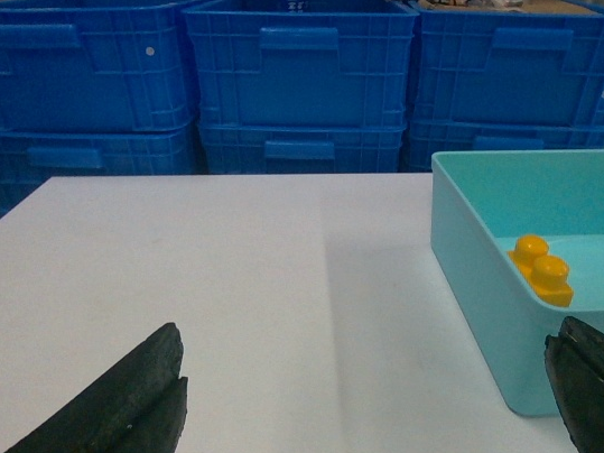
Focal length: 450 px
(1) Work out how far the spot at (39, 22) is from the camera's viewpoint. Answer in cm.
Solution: 57.8
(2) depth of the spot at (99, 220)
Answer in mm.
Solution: 547
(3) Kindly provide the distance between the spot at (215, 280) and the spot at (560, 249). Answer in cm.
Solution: 35.4
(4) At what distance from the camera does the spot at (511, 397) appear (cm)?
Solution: 28.9
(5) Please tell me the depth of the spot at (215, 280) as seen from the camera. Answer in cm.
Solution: 43.7
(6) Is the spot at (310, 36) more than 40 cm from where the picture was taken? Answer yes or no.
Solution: yes
